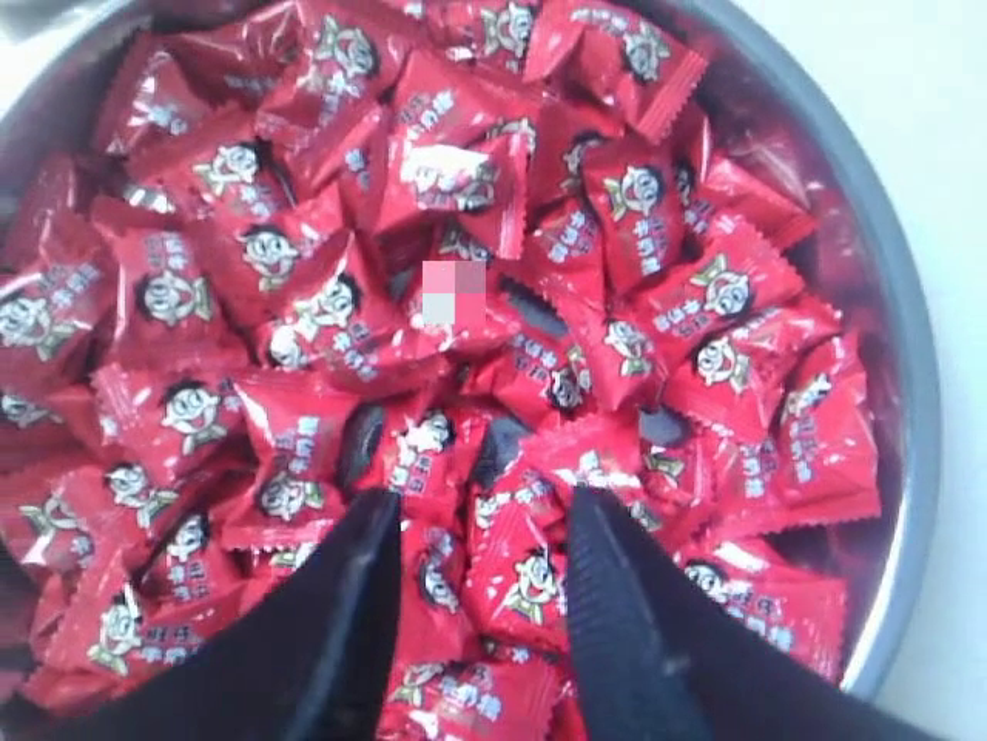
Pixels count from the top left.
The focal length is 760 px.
(1) Looking at the wrist feed, should the fingers be moved up or down to point at the bowl at 776,122?
(1) up
(2) down
Solution: (1) up
(2) The bowl at 776,122 right of the gripper?
(1) Yes
(2) No
Solution: (1) Yes
(3) Teleop check — nudging the hand 1.6 inches forward, would it still be short of the bowl at 776,122?
(1) Yes
(2) No
Solution: (1) Yes
